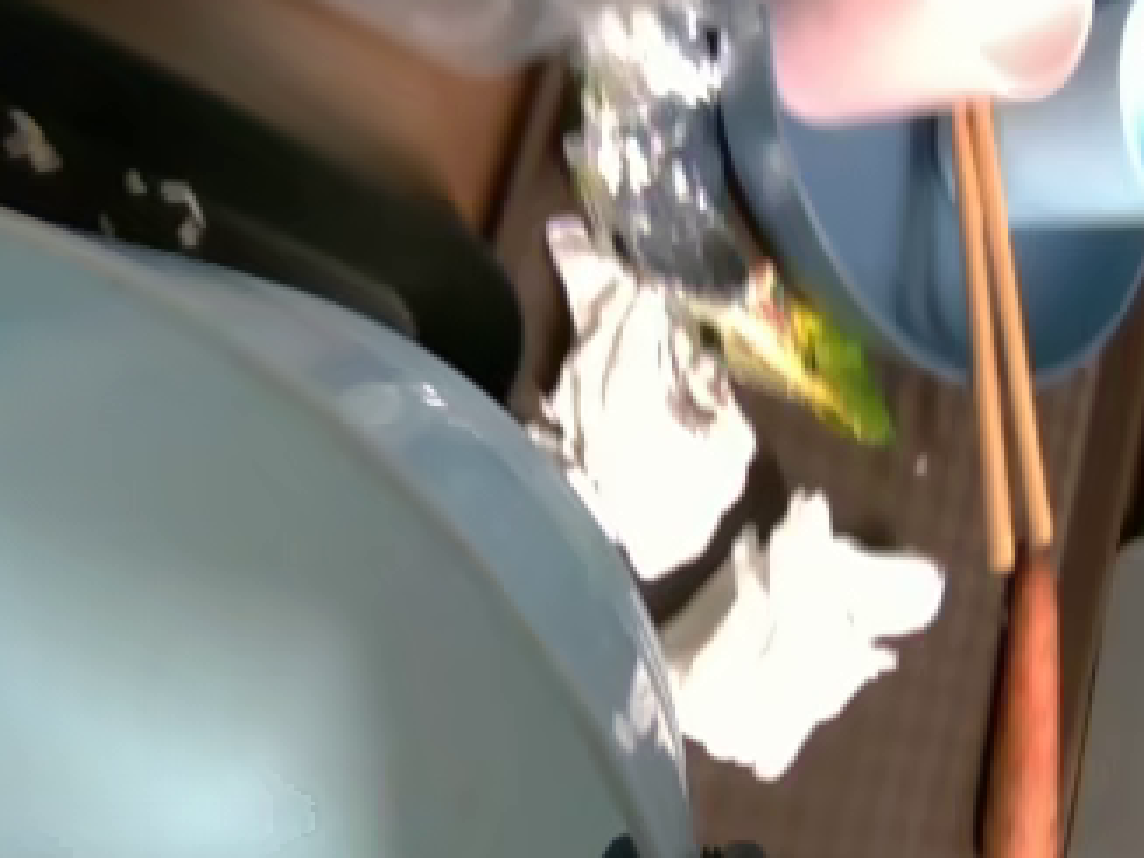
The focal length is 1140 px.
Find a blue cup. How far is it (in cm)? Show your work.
Location: (1117, 148)
Edges: (1118, 3), (1126, 223)
Size in the image = sqrt((1126 - 1118)**2 + (223 - 3)**2) = 220 px
Real size ~ 6.7 cm
Depth = focal length * real size / size in the image = 1140 * 6.7 / 220 = 34.7 cm
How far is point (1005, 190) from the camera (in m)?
0.395
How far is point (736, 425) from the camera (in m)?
0.313
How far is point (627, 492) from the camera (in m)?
0.305
